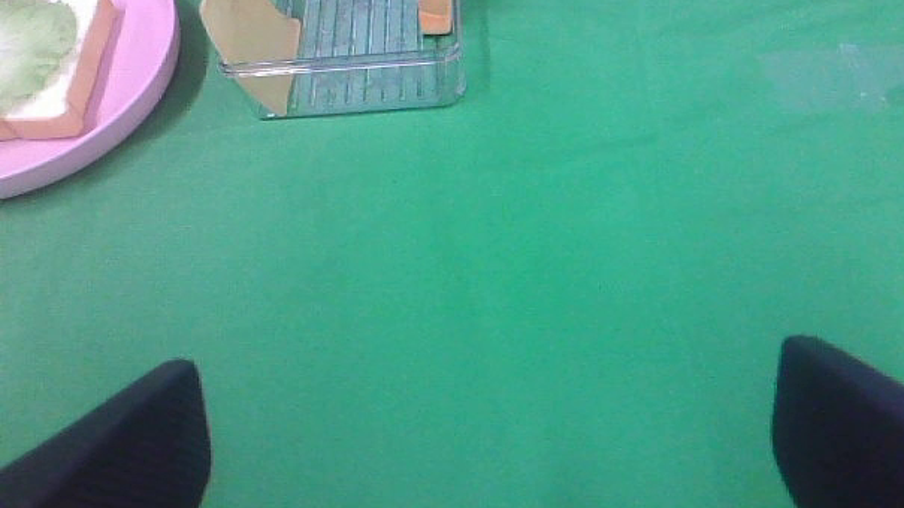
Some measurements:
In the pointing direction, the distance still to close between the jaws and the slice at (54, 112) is 314 millimeters.
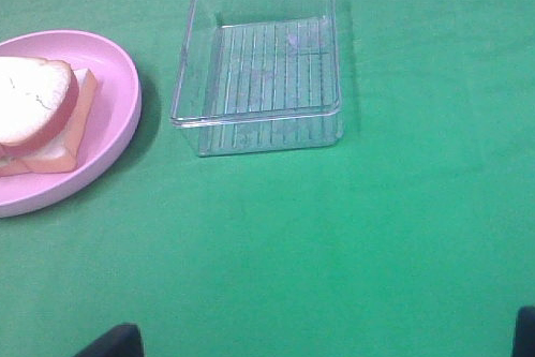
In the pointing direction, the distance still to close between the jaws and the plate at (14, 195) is 312 millimeters.
